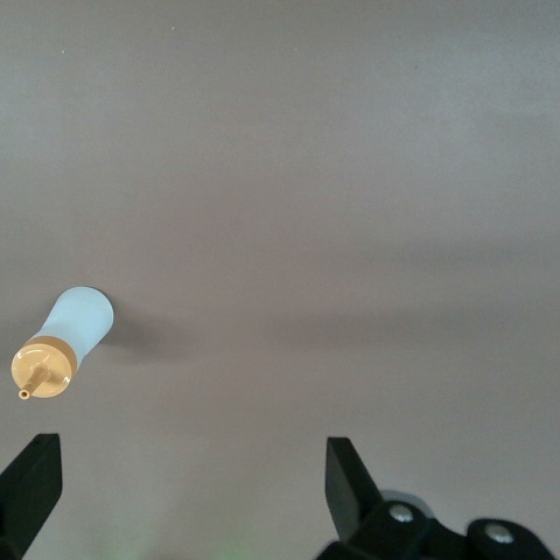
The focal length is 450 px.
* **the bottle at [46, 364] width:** 2 in
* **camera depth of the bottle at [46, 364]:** 15 in
